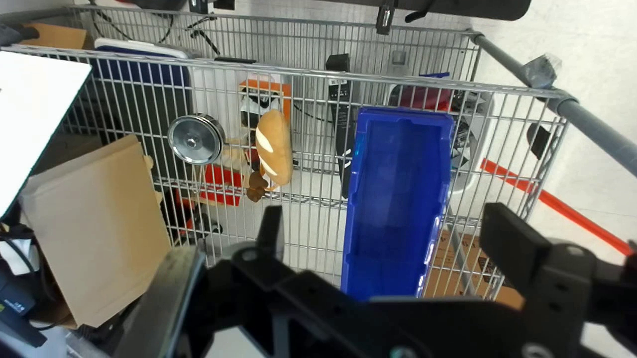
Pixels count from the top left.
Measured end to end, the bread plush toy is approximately 5.0 inches.
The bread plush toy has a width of 2.3 inches.
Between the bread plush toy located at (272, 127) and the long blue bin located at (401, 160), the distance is 8.8 inches.
